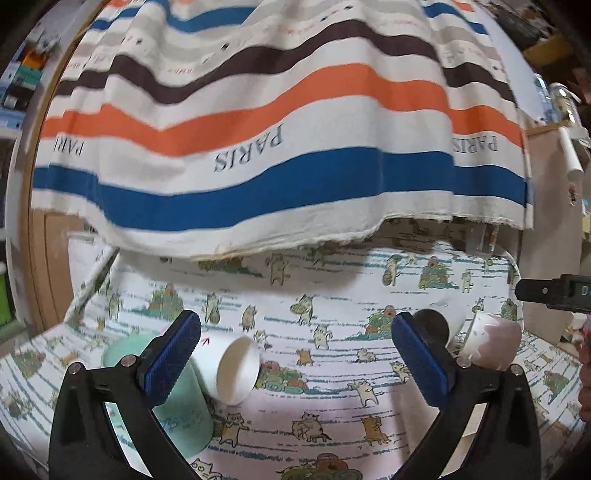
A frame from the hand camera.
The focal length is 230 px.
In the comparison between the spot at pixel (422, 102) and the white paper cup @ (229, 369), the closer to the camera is the white paper cup @ (229, 369).
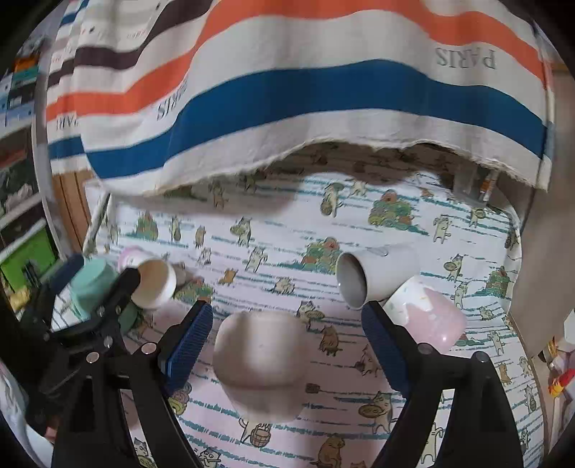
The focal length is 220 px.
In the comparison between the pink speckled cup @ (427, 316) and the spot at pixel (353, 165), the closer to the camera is the pink speckled cup @ (427, 316).
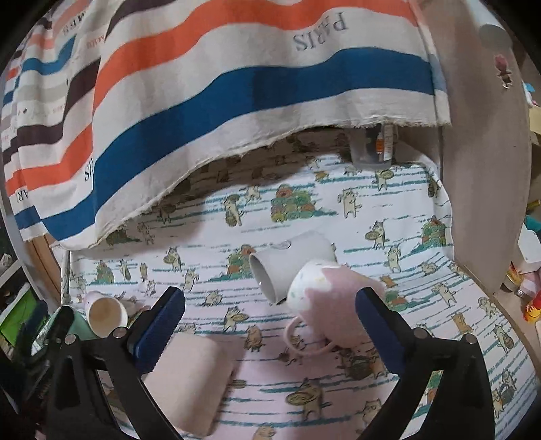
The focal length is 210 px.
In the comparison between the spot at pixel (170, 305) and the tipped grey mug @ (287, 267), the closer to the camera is the spot at pixel (170, 305).
